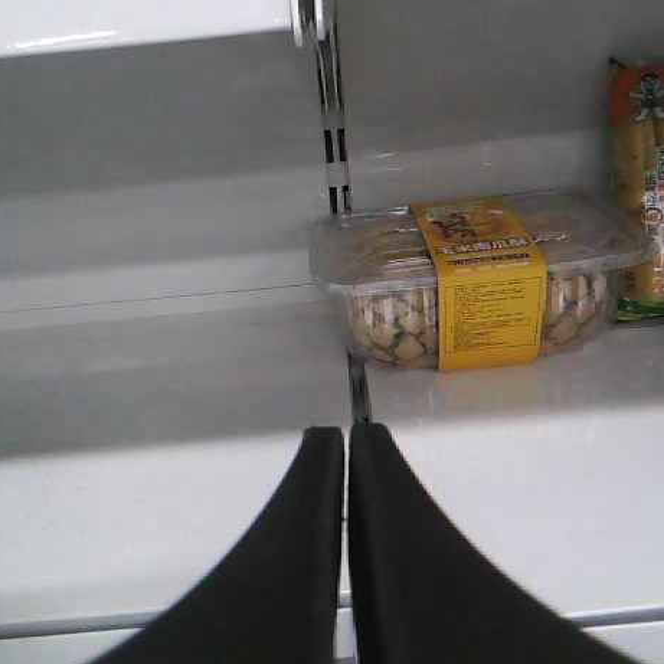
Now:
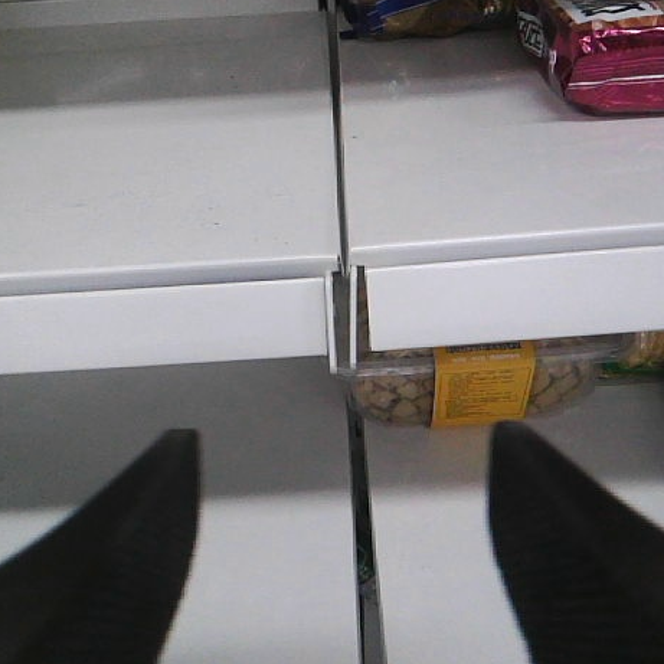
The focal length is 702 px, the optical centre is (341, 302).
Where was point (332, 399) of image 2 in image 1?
[331, 355]
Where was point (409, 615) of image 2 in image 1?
hidden
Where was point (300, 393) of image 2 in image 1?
[297, 354]
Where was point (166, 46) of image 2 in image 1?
out of view
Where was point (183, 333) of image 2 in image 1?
[129, 8]
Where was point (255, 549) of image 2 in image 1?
[245, 485]
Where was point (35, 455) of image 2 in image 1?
[9, 422]
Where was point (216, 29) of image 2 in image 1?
out of view
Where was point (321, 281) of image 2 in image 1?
out of view
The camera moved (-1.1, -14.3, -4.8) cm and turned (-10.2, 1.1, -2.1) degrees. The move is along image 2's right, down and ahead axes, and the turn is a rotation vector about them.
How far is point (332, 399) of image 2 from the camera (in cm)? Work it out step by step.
Same point in image 1: (331, 355)
Lens distortion: small
Corrected for the turn = (331, 355) rotated by (10.2, -1.1, 2.1) degrees = (318, 229)
Parallax in y = 229 − 399 = -170 px
Pixels from centre = 229 − 302 = -73 px
Depth = (focal length × move down − pixels from centre × move ahead) ÷ parallax = (702 × (-14.3) − (-73) × (-4.8)) ÷ (-170) = (-10038.6 − 350.4) ÷ (-170) = -10389 ÷ (-170) = 61.1 cm
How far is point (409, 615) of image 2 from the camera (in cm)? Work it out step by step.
Same point in image 1: hidden, so can't triangulate
Depth ≈ 45.2 cm
